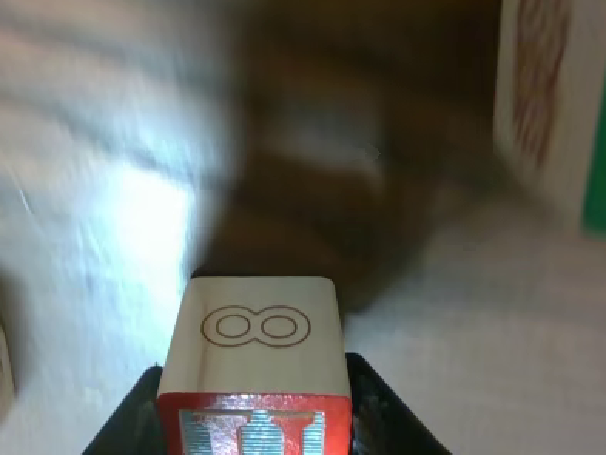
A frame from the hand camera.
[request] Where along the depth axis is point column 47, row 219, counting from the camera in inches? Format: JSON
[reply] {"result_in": 3.7}
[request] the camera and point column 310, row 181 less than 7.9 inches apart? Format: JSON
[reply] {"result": true}
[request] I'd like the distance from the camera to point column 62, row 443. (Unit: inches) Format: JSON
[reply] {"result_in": 5.2}
